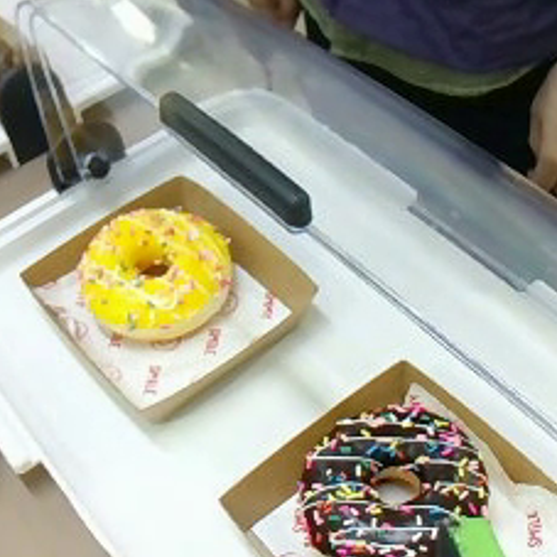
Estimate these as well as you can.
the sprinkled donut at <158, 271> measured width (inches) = 3.7
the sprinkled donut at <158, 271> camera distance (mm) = 546
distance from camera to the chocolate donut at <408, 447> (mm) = 427
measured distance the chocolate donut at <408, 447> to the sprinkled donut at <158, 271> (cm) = 20.0
